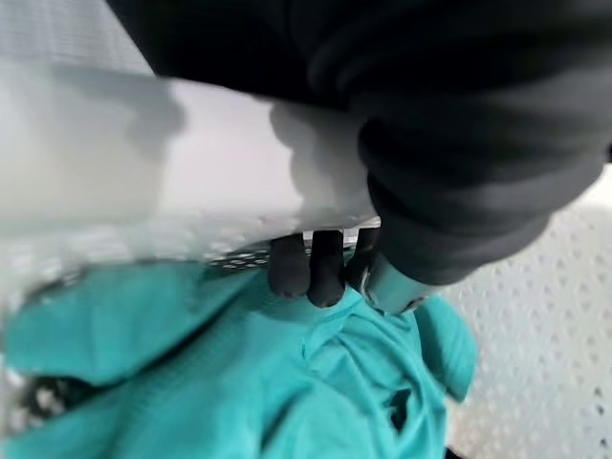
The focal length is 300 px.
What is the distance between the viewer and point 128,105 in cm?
5.6

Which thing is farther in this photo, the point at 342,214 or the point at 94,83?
the point at 342,214

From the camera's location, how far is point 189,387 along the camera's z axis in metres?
0.119

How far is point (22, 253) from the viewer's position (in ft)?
0.267

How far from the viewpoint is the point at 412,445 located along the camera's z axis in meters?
0.174

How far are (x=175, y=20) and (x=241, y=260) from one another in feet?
0.336

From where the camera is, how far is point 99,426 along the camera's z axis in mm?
111

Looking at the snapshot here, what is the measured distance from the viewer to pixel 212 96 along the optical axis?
62 millimetres

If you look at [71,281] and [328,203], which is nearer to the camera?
[328,203]

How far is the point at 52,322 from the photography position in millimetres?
111

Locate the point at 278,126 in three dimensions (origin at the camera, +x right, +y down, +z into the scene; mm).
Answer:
(-8, -27, 68)

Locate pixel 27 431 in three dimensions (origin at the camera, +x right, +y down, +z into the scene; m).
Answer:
(-0.102, 0.066, 0.105)

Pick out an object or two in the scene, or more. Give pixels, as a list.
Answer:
- teal cloth [239, 383]

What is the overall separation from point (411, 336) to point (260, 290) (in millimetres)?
115

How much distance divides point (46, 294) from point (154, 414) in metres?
0.060

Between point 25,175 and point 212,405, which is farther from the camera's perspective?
point 212,405

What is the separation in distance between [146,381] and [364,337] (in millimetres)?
119

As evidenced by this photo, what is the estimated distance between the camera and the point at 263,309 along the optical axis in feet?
0.475
